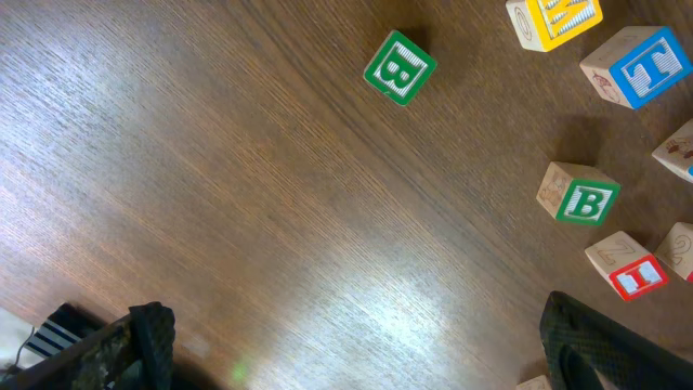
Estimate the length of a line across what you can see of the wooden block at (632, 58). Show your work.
Physical span: about 4.0 cm
Opposite edges: (616, 35), (657, 94)
Span in pixels = sqrt((657 - 616)^2 + (94 - 35)^2) = 72 px
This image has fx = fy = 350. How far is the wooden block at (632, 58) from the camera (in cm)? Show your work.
Depth = focal length * physical span / span in pixels = 350 * 4.0 / 72 = 19.4 cm
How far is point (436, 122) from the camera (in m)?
0.233
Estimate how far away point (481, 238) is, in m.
0.269
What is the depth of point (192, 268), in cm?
30.5
